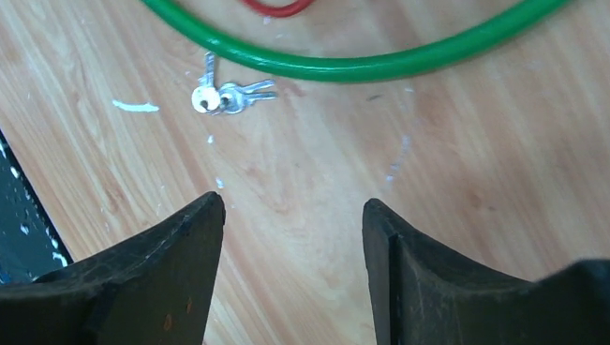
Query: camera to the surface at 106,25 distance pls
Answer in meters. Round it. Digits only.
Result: 0.24
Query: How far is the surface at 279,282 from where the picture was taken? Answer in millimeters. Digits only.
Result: 242
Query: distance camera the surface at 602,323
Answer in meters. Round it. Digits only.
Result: 0.03
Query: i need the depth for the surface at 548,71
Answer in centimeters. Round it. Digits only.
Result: 18
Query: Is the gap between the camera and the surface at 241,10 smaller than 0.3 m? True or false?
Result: True.
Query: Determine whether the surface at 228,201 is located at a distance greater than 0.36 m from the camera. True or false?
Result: False.
